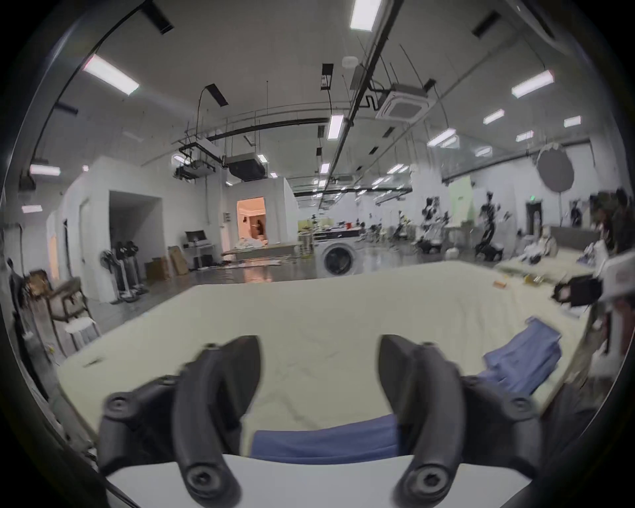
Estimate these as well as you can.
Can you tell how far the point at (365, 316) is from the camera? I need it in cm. The depth is 62.8 cm.
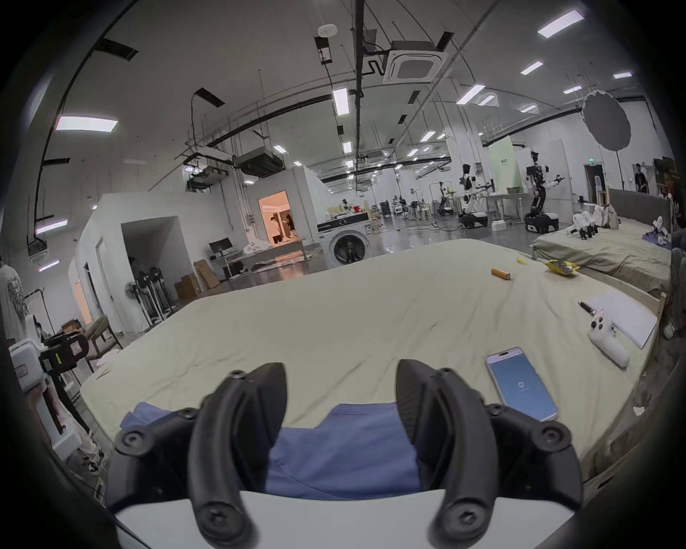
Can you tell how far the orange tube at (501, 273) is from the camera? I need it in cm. The depth is 51.2 cm.
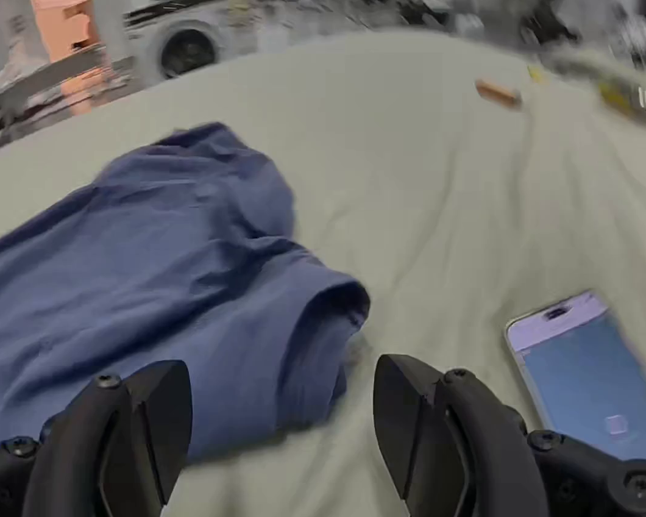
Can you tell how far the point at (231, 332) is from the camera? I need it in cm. The depth is 17.4 cm.
